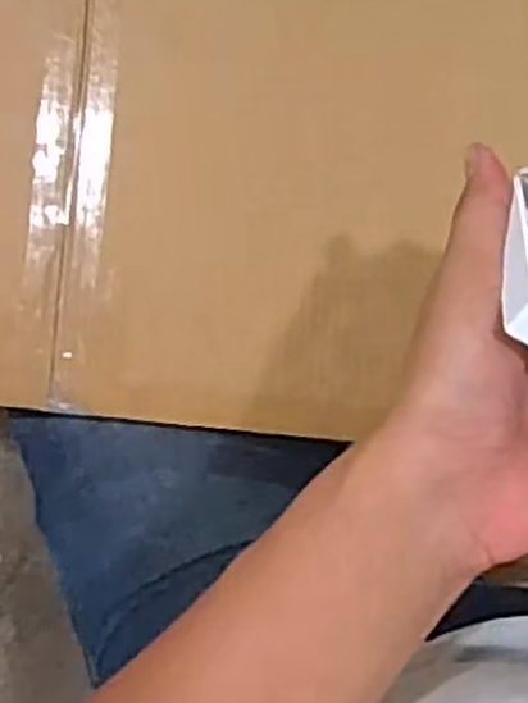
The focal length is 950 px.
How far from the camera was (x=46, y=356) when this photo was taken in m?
0.55

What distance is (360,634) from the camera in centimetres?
32.6

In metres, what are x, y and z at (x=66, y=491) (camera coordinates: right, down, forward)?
(-0.119, 0.083, 0.591)

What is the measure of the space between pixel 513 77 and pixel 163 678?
1.343 ft

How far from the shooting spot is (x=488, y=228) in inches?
13.19

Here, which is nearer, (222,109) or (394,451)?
(394,451)

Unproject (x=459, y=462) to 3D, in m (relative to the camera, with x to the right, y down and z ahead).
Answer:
(0.063, 0.036, 0.313)

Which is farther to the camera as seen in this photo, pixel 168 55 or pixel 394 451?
pixel 168 55

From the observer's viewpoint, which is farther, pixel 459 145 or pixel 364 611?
pixel 459 145

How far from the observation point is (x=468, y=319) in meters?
0.31

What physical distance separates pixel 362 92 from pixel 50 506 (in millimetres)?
318

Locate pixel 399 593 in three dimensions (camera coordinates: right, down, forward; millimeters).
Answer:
(44, 78, 321)

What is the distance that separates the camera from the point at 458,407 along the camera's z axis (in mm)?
309

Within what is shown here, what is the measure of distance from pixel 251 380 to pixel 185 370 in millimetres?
39

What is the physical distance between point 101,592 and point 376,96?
1.090 feet

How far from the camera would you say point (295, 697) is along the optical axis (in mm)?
331

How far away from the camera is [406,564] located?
0.32 metres

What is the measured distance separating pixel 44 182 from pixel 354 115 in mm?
191

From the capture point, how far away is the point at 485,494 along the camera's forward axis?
0.32m

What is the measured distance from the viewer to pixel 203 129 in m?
0.55

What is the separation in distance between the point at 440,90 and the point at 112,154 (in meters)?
0.21
